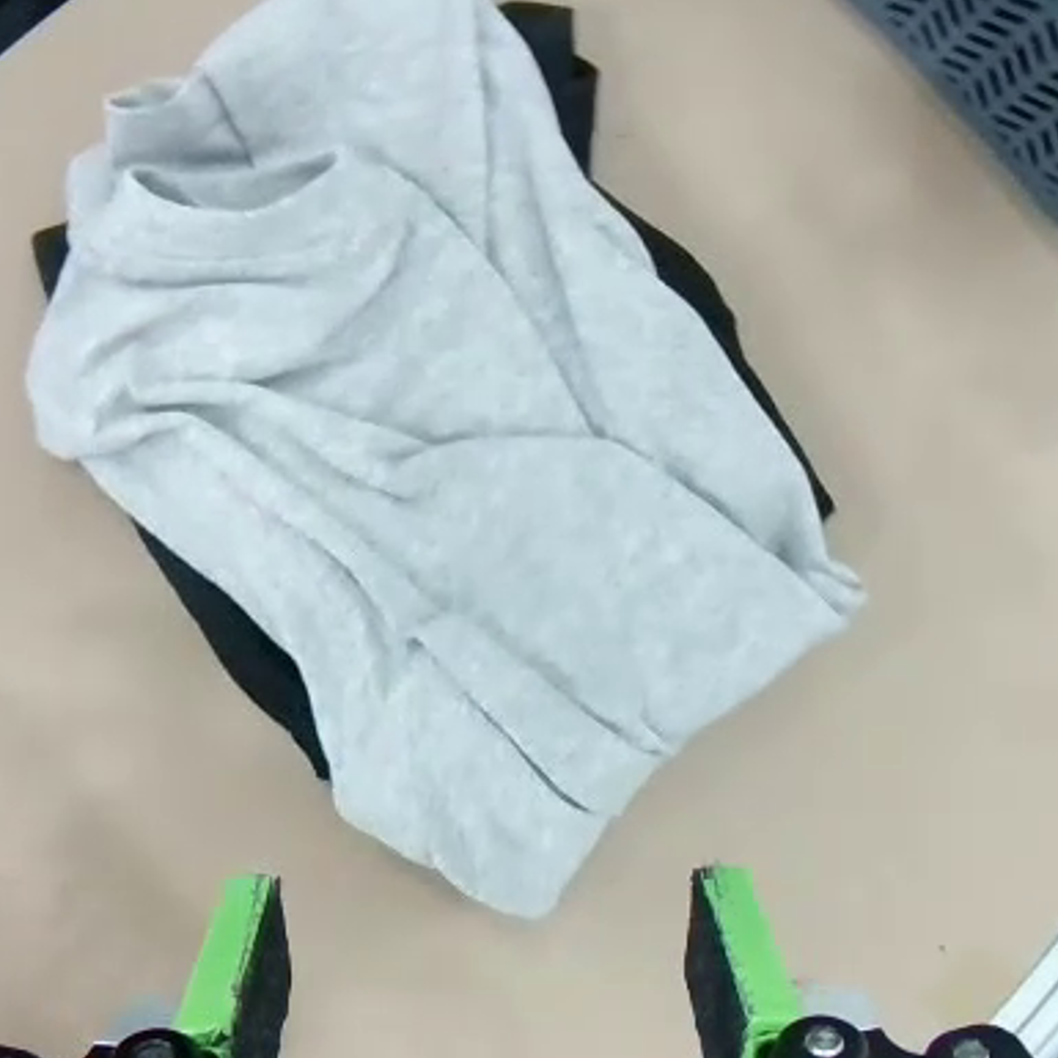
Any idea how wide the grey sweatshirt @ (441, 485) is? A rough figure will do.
approximately 7 inches
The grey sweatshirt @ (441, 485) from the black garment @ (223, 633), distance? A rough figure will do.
approximately 3 inches
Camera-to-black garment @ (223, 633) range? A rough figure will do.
approximately 13 inches
